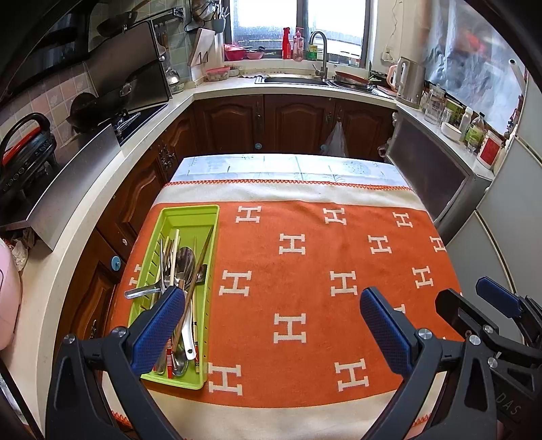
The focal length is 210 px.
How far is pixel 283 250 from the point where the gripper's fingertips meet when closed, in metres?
0.230

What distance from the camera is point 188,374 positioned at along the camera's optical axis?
0.726 feet

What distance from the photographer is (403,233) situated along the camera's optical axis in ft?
1.261

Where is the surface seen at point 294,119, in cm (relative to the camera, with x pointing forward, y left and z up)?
(95.9, -12.9, 56.8)

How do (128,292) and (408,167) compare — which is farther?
(408,167)

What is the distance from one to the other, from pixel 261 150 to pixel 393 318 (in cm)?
113.1

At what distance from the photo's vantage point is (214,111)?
0.906 meters

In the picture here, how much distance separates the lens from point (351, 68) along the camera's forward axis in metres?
1.106

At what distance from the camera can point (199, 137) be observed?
3.298ft

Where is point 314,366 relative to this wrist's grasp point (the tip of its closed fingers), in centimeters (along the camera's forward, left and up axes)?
(10.5, -6.1, -15.1)

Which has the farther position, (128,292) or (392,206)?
(392,206)

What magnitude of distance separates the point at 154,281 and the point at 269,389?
246 millimetres

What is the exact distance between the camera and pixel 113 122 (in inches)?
22.40

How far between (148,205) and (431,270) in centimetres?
77.1

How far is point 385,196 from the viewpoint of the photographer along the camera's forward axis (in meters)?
0.457

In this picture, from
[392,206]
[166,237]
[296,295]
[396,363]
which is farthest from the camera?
[392,206]

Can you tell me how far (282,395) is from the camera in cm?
20.9

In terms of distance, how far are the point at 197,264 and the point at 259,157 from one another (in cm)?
36.6

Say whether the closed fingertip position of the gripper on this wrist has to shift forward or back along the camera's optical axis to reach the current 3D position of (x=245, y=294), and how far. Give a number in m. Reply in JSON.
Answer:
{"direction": "forward", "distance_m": 0.177}

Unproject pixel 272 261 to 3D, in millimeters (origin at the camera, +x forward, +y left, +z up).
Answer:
(346, -5, -53)

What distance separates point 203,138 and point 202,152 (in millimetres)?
88

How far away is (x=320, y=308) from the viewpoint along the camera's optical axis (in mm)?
292

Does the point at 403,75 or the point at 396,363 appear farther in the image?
the point at 403,75

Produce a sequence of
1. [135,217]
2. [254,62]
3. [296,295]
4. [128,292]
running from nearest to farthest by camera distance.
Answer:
1. [128,292]
2. [296,295]
3. [135,217]
4. [254,62]

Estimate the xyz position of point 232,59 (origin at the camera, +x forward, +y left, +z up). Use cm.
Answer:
(109.2, 26.3, 120.6)

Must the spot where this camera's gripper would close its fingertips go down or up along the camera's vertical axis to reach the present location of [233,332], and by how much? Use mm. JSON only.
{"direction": "down", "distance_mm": 111}

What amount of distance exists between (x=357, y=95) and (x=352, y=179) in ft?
2.233
